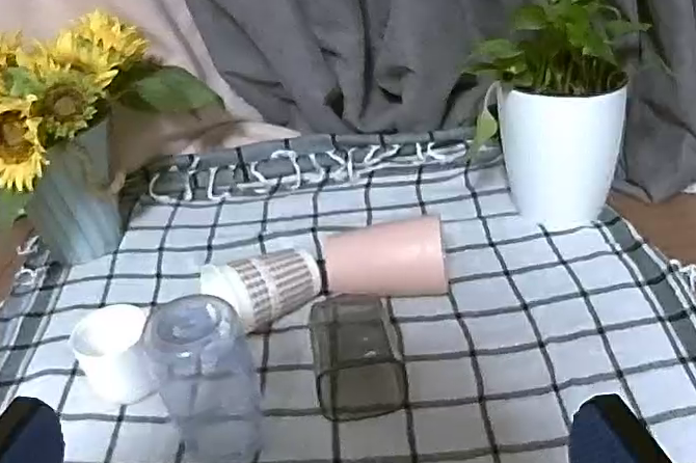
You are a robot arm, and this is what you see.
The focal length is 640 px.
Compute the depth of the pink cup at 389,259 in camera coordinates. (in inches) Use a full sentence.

The z-distance from the camera to the pink cup at 389,259 is 22.3 in.

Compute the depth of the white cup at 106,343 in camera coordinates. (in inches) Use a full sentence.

The z-distance from the camera to the white cup at 106,343 is 20.7 in.

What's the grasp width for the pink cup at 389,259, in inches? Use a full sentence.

To grasp the pink cup at 389,259, the gripper must open about 2.5 in.

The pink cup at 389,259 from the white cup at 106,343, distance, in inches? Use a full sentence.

The actual distance between the pink cup at 389,259 and the white cup at 106,343 is close to 10.2 in.

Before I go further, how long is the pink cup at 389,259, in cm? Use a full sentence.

The length of the pink cup at 389,259 is about 10.7 cm.

